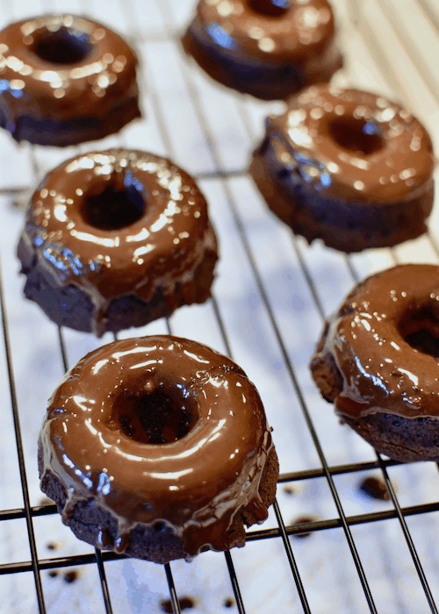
How far does the camera sit from the doughnut hole located at (153, 417) (inches)? Format: JSON -> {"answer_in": 14.2}
Estimate the distance from the camera to the chocolate glazed doughnut located at (158, 450). [inches] Format: JSON -> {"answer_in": 13.0}
I'm curious how wide the chocolate glazed doughnut located at (158, 450) is. [inches] Format: JSON -> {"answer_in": 3.0}
Measure the doughnut hole located at (153, 417) for me, longest side. [inches] Format: JSON -> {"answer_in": 1.1}
